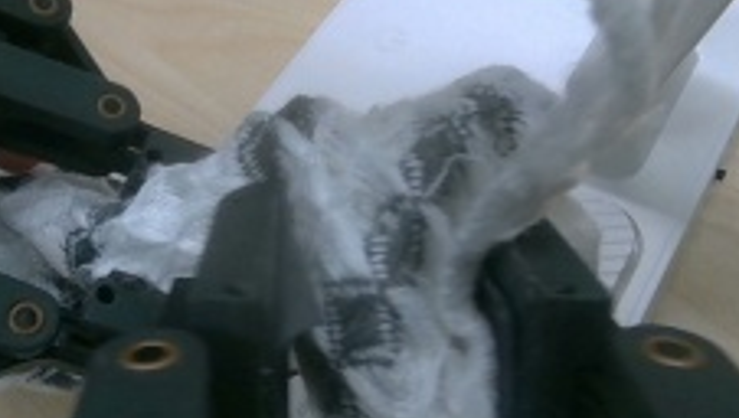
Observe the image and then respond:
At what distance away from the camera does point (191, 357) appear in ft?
0.222

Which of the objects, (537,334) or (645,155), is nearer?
(537,334)

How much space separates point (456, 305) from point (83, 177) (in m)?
0.075

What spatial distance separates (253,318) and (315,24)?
18.8cm

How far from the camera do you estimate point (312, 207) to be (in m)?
0.092

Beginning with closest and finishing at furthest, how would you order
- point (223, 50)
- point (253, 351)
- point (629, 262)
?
point (253, 351), point (629, 262), point (223, 50)

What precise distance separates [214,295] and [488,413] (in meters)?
0.034

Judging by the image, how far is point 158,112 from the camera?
23.5 centimetres

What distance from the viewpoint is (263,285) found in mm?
74

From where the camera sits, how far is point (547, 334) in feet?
0.252

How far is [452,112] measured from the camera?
0.095 m

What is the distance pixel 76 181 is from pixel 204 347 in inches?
2.71

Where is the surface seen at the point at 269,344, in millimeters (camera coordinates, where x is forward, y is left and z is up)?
(74, 11, -14)

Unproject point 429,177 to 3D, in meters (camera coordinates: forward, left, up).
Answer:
(0.092, -0.007, 0.004)

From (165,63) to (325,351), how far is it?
189 millimetres

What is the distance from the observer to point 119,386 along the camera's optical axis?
0.063m

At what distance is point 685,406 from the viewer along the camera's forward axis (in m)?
0.065

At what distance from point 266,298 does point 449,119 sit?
37 millimetres

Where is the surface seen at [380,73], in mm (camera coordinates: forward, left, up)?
(207, -3, 40)

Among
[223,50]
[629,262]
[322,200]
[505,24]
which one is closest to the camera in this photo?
[322,200]

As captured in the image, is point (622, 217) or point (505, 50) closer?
point (622, 217)

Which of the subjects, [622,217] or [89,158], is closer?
[89,158]

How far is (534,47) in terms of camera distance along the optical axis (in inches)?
7.81
